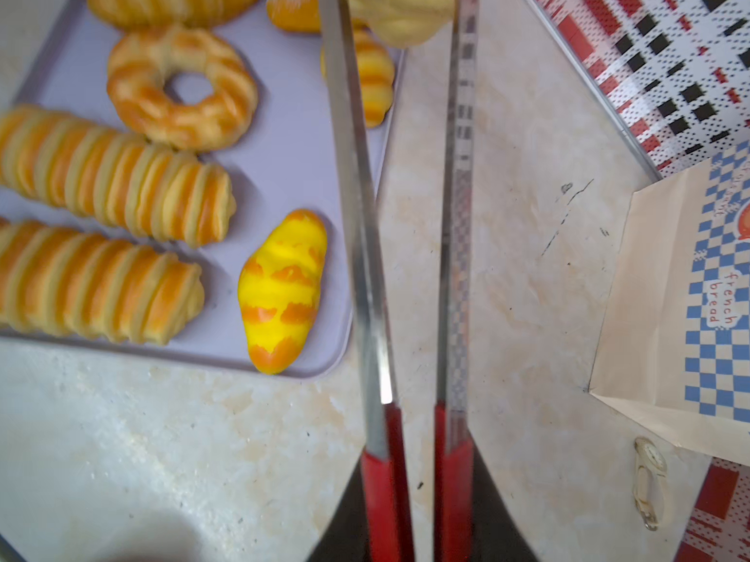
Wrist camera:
If this photo were mirrored left-to-right, would the loaf located at (281, 275) then appear to the left of the yellow croissant located at (30, 277)? Yes
Where, right or left, would the yellow croissant located at (30, 277) be in a top-bottom flipped copy of the picture? Left
